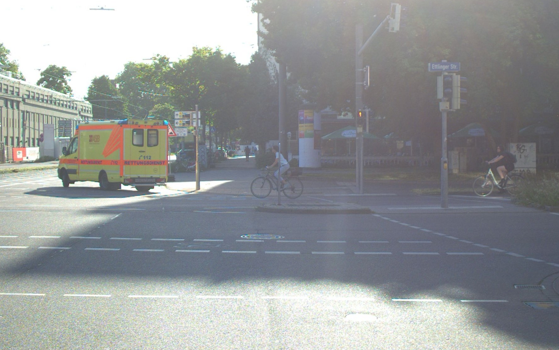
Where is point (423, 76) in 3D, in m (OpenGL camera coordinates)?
(5.92, 3.98, -44.16)

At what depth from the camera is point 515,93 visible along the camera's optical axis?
46343mm

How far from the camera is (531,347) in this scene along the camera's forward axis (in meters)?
8.90

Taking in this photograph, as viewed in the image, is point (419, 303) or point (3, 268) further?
point (3, 268)

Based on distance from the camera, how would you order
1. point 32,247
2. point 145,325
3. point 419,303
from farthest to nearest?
1. point 32,247
2. point 419,303
3. point 145,325

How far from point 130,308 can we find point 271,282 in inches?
107

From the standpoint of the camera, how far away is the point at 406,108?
47.0 meters

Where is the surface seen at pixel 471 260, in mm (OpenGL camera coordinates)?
(2787, -1224, -15631)

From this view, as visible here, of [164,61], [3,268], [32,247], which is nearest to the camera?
[3,268]

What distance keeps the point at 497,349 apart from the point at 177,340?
8.59ft

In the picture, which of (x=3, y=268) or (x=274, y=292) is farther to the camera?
(x=3, y=268)

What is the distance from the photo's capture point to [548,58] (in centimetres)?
4224

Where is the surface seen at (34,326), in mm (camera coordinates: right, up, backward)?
(-2173, -1332, -9523)

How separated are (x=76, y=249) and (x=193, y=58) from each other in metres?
62.3

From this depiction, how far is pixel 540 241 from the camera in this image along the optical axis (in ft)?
60.7

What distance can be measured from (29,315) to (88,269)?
12.8 ft

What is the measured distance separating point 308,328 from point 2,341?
8.75 ft

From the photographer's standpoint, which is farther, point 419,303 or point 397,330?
point 419,303

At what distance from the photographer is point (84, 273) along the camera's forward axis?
1343 centimetres

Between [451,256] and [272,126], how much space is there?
5590 cm

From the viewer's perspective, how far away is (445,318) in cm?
1031

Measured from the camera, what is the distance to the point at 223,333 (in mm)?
9376

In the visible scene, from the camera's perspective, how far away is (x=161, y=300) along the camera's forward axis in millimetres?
11175
